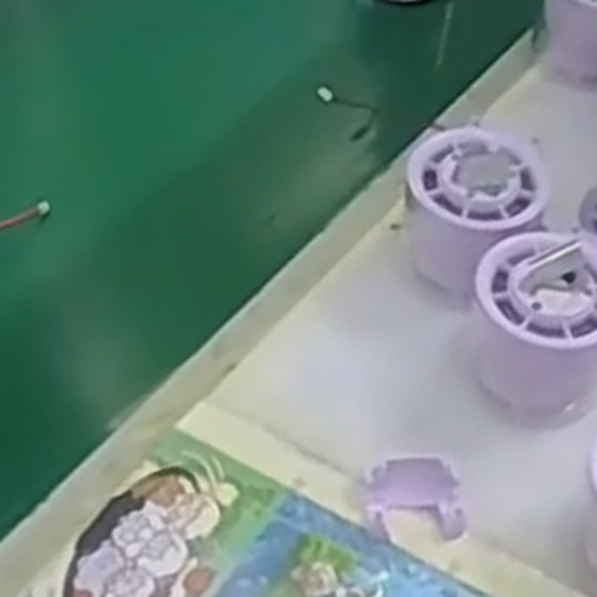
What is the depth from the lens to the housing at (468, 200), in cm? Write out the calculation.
Edge pixels: (467, 125), (467, 296)
Actual size parallel to the image plane ≈ 7.3 cm
Size in pixels = 296 - 125 = 171 px
Focal length ≈ 1300 px
Distance = focal length × actual size / size in pixels = 1300 × 7.3 / 171 = 55.5 cm
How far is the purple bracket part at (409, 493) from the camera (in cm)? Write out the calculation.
Edge pixels: (365, 510), (464, 510)
Actual size parallel to the image plane ≈ 3.6 cm
Size in pixels = 464 - 365 = 99 px
Distance = focal length × actual size / size in pixels = 1300 × 3.6 / 99 = 47.3 cm
